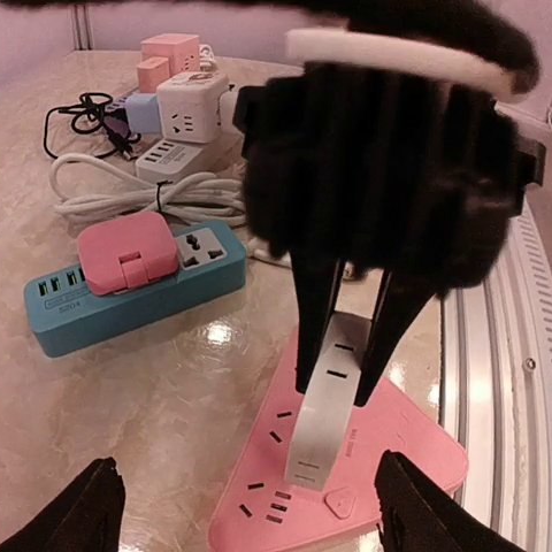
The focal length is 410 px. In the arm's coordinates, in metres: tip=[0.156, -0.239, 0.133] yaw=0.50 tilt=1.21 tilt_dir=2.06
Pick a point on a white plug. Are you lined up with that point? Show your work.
White plug: at (189, 98)
Where the gripper would land if it went straight down: (241, 527)
Gap right in the image ≈ -0.047 m
Gap up in the image ≈ 0.329 m
Image right, in the arm's axes = (cos(yaw), sin(yaw)) = (cos(0.50), sin(0.50)) = (0.878, 0.479)
Image up, in the arm's axes = (-sin(yaw), cos(yaw)) = (-0.479, 0.878)
Move = gap right × image right + gap up × image up = -0.047 × (0.878, 0.479) + 0.329 × (-0.479, 0.878) = (-0.199, 0.266) m
New position = tip + move = (0.156, -0.239) + (-0.199, 0.266) = (-0.043, 0.027) m
Distance to move = √((-0.199)² + 0.266²) = 0.332 m
Lined up (within 0.02 m)? 0.332 ≥ 0.02, so no
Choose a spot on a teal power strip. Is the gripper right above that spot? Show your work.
Teal power strip: at (71, 319)
Where the gripper would land if it went straight down: (241, 527)
Gap right in the image ≈ -0.107 m
Gap up in the image ≈ 0.119 m
Image right, in the arm's axes = (cos(yaw), sin(yaw)) = (cos(0.50), sin(0.50)) = (0.878, 0.479)
Image up, in the arm's axes = (-sin(yaw), cos(yaw)) = (-0.479, 0.878)
Move = gap right × image right + gap up × image up = -0.107 × (0.878, 0.479) + 0.119 × (-0.479, 0.878) = (-0.151, 0.053) m
New position = tip + move = (0.156, -0.239) + (-0.151, 0.053) = (0.005, -0.186) m
Distance to move = √((-0.151)² + 0.053²) = 0.160 m
Lined up (within 0.02 m)? 0.160 ≥ 0.02, so no
